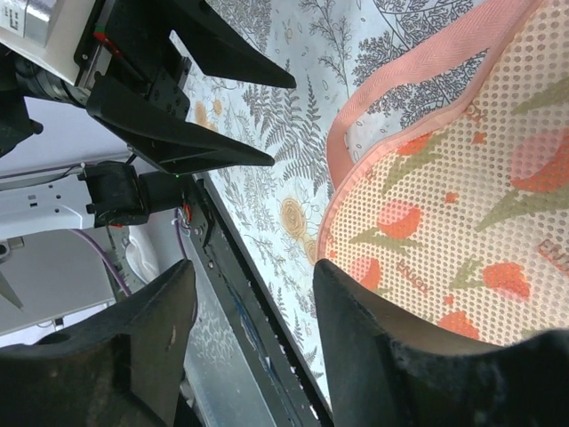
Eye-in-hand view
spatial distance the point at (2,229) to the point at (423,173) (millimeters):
475
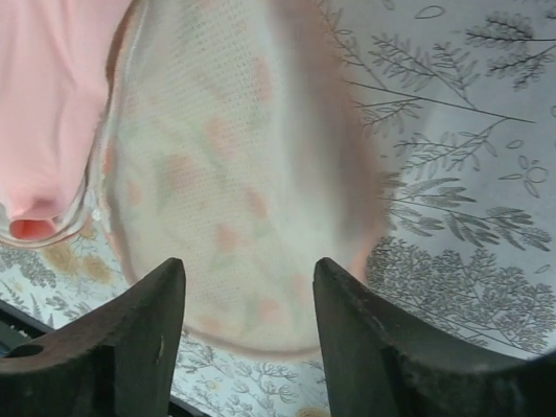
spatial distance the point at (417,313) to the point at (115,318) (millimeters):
218
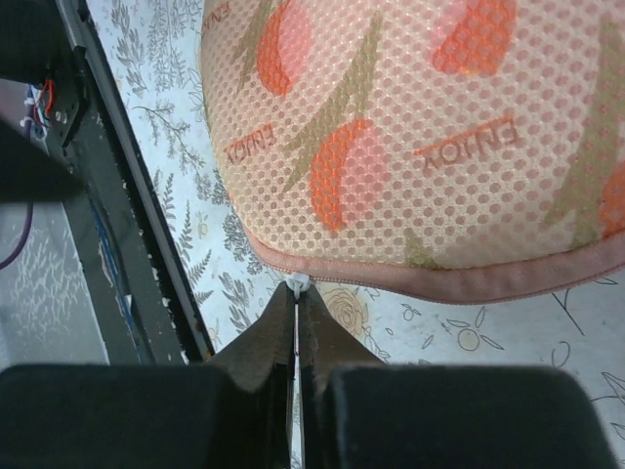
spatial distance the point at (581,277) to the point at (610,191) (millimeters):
19
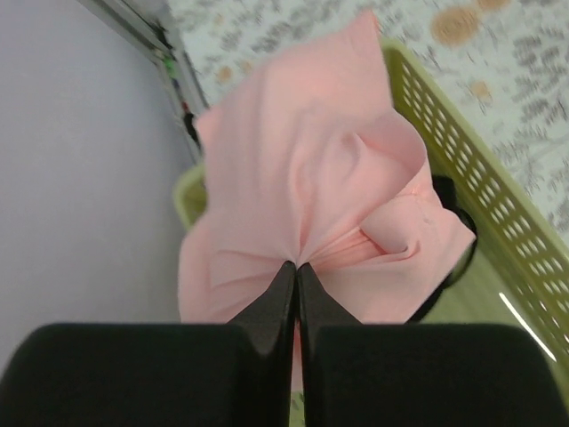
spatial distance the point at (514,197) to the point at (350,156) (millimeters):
143
